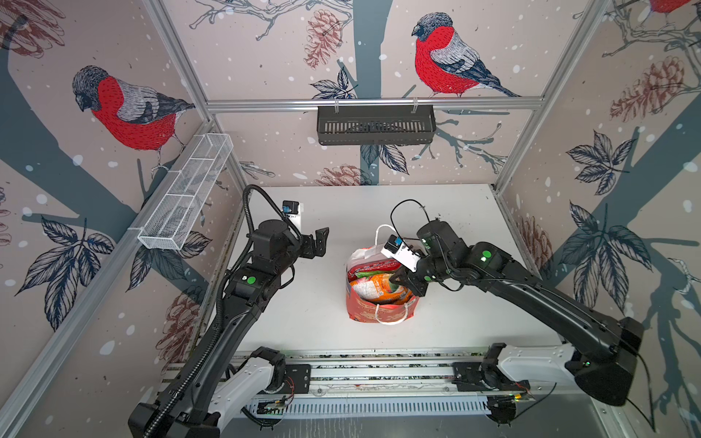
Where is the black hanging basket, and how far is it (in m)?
(364, 125), 1.077 m
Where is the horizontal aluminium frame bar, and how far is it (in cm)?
(379, 109), 93.2 cm
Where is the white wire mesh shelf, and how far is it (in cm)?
(184, 202), 77.3 cm
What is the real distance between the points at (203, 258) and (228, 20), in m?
0.78
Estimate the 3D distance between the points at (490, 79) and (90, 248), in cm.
120.5
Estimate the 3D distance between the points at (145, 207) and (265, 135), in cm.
51.9
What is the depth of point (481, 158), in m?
1.16
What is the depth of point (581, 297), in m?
0.81
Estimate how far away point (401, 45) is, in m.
0.84
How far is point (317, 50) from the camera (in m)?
0.84
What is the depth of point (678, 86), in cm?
53.6
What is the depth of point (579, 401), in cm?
75.4
